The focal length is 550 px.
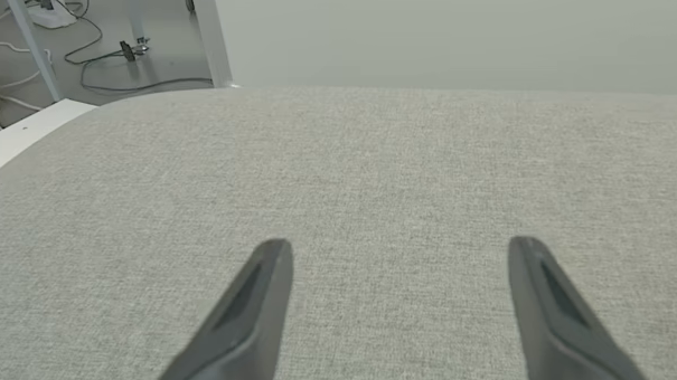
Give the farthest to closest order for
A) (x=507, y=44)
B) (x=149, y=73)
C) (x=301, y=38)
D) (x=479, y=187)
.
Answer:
1. (x=149, y=73)
2. (x=301, y=38)
3. (x=507, y=44)
4. (x=479, y=187)

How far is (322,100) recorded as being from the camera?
0.424m

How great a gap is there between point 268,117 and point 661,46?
45.0 cm

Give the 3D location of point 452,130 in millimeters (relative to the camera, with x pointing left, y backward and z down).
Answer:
(-76, -355, -40)

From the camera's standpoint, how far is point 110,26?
1810 mm

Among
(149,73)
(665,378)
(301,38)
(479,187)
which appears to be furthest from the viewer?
(149,73)

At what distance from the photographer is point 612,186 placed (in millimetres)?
284

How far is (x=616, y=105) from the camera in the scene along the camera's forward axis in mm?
380

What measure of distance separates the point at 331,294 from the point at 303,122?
6.79 inches

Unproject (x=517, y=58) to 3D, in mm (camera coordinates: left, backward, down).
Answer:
(-208, -624, -153)

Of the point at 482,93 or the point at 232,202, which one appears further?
the point at 482,93

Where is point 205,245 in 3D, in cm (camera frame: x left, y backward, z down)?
(6.7, -28.1, 2.8)

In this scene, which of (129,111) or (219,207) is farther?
(129,111)

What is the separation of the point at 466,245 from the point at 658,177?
0.124m

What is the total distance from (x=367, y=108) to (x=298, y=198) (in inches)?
4.80

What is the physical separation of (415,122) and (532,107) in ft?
0.287

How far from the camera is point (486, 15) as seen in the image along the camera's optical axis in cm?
60.5

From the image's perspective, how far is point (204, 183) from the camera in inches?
13.01

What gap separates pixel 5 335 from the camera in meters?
0.250

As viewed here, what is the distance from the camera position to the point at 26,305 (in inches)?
10.40

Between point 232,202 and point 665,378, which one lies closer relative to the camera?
point 665,378

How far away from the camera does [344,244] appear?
26.8 cm

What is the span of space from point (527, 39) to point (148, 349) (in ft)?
1.751
